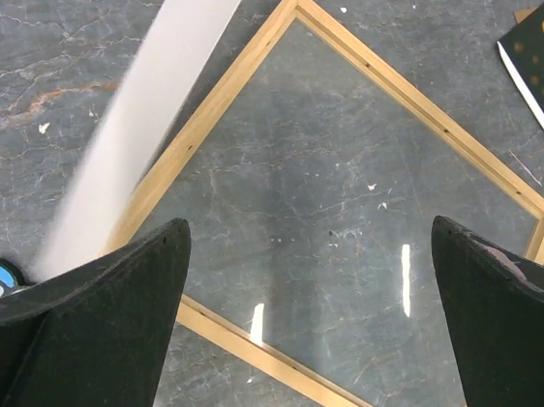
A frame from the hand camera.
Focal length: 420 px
- fingertip advance needed to reach the pane near (315, 185): 18.8 centimeters
- the pane near (315, 185) lateral displacement relative to the gripper: 0.4 centimeters to the right
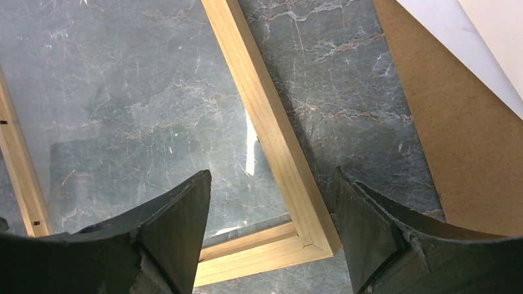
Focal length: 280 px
- fingertip advance needed to reach the pane near (129, 106): 8.7 centimeters
- the brown board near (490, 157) lateral displacement relative to the gripper: 9.4 centimeters to the right
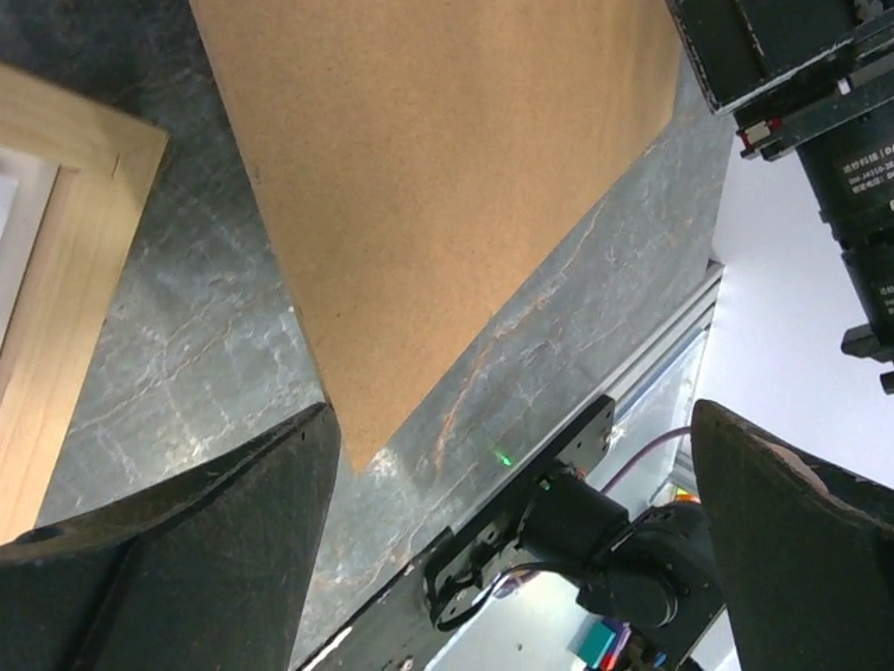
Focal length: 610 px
- fingertip advance needed to reach the brown board near (443, 119): 11.9 centimeters
- the brown board near (443, 119) lateral displacement relative to the gripper: 2.5 centimeters to the left
